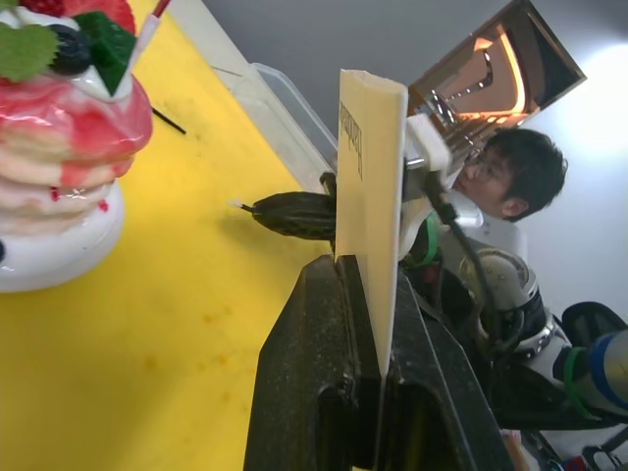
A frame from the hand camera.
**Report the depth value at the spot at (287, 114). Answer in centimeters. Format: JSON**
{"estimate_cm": 56.2}

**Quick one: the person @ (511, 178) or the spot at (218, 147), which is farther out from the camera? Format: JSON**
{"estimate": "person @ (511, 178)"}

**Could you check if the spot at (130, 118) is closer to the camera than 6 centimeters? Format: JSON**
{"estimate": false}

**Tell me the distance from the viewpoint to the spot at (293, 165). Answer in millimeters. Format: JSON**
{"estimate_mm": 508}

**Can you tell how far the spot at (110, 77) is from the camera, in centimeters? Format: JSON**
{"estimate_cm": 13.4}

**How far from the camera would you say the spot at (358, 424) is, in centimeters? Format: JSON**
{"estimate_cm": 5.8}

